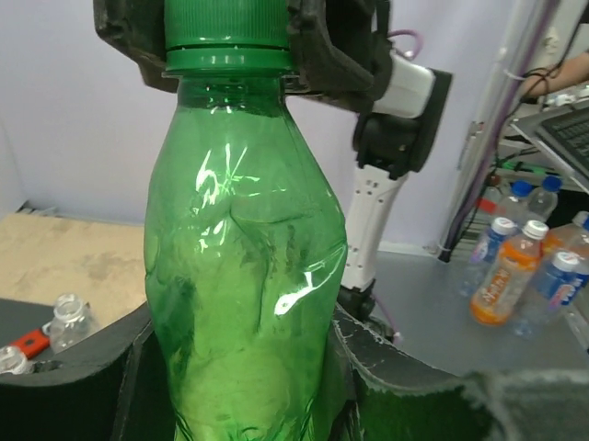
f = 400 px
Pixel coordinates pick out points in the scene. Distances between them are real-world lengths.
Between pixel (365, 204) and pixel (449, 69), the distance is 37.5 centimetres.
Behind pixel (211, 417), at a greater camera distance, sits pixel (453, 187), by 78.7 centimetres.
Along the optical axis, pixel (365, 204) is offset behind pixel (166, 369) by 46.5 centimetres.
Measured point to point, pixel (453, 187) and pixel (166, 369) are 88.3 centimetres apart.
Looking through the camera, pixel (98, 60) is about 75.1 centimetres away.
The 3D distance between pixel (98, 60) and pixel (467, 89) comes to 71.5 centimetres.
Looking through the camera, pixel (449, 69) is about 75.6 centimetres away.
